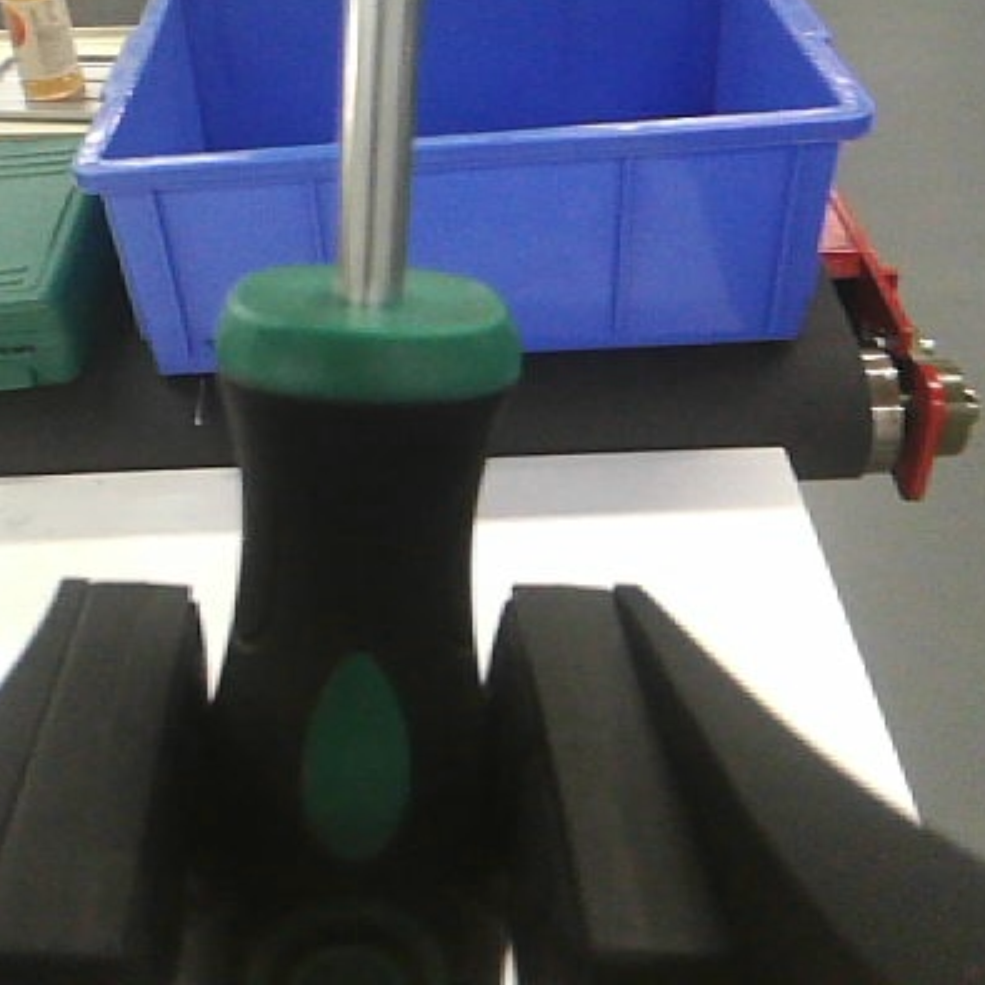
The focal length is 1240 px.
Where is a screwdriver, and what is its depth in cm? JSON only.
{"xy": [366, 366], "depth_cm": 9.1}
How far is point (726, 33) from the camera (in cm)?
100.5
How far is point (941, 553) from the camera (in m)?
1.68
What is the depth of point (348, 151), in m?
0.11
